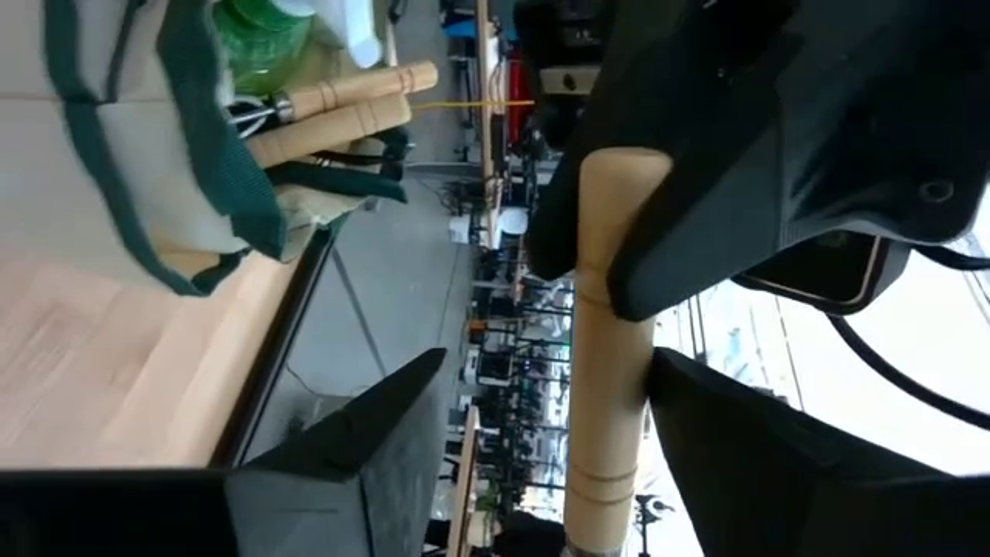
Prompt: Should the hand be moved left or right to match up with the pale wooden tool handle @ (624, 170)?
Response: Right

